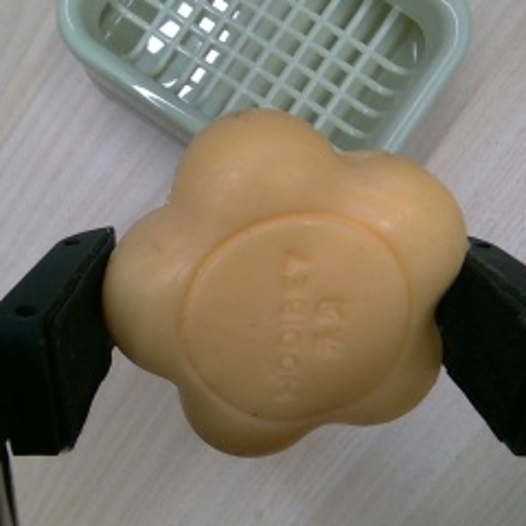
Prompt: Suppose a fan blew on the green soap dish near (347, 62) from the side that faces the centre of the picture. Which way would it get pushed, right or left?
Response: right

Prompt: If this photo were placed immediately to the right of another photo, would the green soap dish near (347, 62) be closer to the join than to this photo's outer edge?
Response: no

